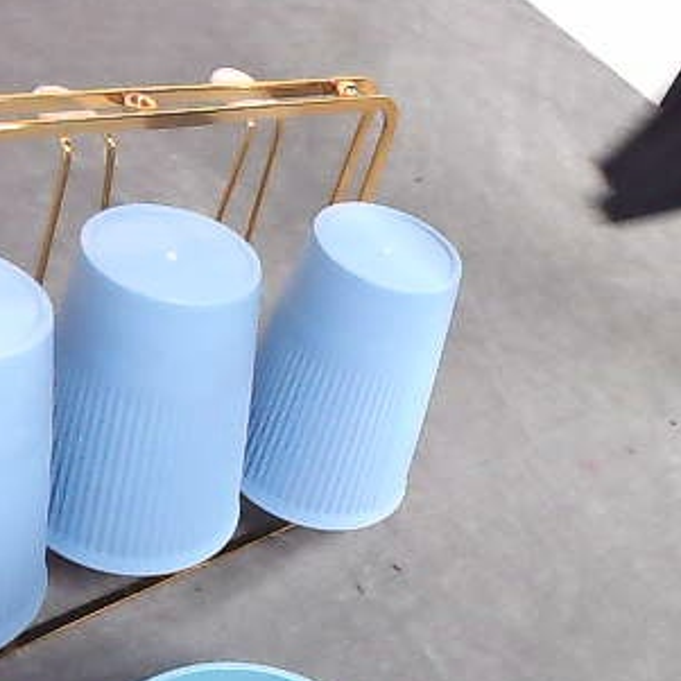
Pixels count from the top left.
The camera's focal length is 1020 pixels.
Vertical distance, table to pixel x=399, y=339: 13.0 cm
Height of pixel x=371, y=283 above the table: 14.9 cm
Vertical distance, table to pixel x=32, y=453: 11.0 cm
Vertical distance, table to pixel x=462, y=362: 0.0 cm
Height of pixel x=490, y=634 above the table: 0.0 cm
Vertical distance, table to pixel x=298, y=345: 11.3 cm
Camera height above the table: 34.5 cm
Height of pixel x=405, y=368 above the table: 11.8 cm
